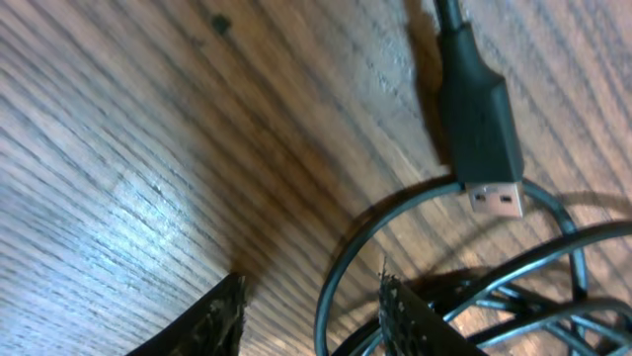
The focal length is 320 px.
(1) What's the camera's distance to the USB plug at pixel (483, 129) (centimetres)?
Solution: It's roughly 7.4 cm from the lens.
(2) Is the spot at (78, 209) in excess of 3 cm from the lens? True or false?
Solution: True.
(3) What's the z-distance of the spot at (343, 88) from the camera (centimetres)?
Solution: About 7.4 cm.
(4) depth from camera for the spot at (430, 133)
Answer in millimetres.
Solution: Looks like 83 mm.
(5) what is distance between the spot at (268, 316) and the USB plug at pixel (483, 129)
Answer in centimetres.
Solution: My estimate is 8.4 cm.
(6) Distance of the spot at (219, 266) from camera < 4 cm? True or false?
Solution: False.
